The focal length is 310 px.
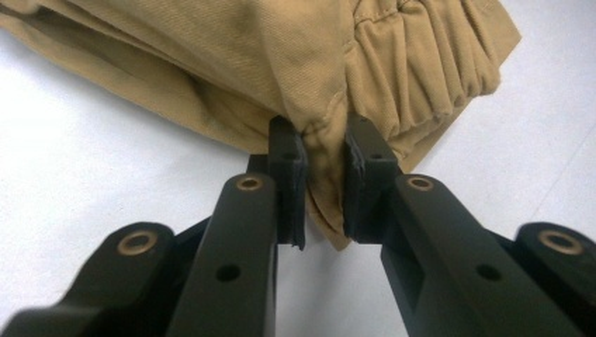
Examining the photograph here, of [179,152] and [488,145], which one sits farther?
[488,145]

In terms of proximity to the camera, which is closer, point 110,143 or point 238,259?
point 238,259

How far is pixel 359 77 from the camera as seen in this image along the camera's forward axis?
0.085m

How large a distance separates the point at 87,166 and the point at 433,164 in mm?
127

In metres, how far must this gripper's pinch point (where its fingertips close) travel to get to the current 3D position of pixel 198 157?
0.040

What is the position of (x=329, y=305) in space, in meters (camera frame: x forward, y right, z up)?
(0.105, 0.011, -0.047)

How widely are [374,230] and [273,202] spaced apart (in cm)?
2.8

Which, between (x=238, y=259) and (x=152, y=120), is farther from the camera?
(x=152, y=120)

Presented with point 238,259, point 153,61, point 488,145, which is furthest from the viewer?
point 488,145

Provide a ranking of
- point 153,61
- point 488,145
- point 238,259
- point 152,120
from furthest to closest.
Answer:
1. point 488,145
2. point 152,120
3. point 153,61
4. point 238,259

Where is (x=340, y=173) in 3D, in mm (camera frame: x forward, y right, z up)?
(80, 11, -1)

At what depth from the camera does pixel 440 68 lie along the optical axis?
0.088 meters

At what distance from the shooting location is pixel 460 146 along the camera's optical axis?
0.416ft

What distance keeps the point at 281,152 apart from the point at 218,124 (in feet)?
0.113

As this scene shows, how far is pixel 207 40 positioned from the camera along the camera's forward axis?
69 mm

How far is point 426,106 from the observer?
0.297ft

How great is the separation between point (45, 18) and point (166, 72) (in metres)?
0.040

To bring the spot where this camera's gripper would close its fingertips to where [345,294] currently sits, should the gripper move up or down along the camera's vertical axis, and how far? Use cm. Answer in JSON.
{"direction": "down", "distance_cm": 4.9}

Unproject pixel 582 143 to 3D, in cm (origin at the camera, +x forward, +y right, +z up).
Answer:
(13.8, 13.0, 1.1)

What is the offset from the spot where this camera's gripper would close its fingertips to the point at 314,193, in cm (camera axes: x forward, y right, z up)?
(-2.3, 0.0, -1.1)

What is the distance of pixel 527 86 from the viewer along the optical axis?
0.139m

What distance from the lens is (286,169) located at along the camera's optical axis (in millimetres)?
65

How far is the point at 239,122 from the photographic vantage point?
0.093m

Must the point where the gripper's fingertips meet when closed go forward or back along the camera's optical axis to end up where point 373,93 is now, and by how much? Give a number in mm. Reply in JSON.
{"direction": "back", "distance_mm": 20}

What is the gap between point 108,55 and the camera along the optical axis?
88 mm

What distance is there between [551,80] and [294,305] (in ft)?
0.506

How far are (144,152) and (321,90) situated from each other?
0.070m
